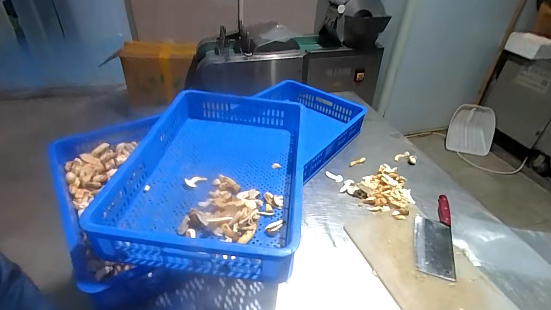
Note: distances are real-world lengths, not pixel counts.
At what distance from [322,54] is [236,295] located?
189.5 centimetres

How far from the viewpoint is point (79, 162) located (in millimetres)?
942

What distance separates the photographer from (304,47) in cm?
223.1

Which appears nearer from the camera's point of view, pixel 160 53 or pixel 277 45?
pixel 277 45

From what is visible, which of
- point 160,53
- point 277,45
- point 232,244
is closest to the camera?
point 232,244

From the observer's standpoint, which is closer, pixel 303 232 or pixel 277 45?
pixel 303 232

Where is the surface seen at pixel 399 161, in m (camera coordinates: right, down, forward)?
(0.469, 0.023, 1.150)

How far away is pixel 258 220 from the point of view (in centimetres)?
69.4

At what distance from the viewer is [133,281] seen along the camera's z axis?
662 millimetres

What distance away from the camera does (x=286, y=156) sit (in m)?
0.913

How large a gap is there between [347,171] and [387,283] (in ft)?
1.460

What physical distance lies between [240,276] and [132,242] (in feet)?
0.699

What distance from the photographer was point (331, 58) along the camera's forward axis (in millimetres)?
2201

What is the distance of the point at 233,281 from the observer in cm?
69.8

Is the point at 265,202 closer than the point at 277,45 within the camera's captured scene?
Yes

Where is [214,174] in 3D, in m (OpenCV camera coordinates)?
(-0.164, 0.053, 0.819)

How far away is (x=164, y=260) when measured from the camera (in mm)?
599

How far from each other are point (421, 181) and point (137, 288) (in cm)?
92.3

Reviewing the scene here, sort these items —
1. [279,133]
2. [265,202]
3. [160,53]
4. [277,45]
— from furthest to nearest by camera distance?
1. [160,53]
2. [277,45]
3. [279,133]
4. [265,202]

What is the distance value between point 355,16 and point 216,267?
2197mm

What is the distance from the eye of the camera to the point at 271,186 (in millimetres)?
827

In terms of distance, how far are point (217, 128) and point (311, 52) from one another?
131.4cm

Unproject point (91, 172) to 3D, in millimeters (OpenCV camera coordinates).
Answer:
(-545, 52, 899)
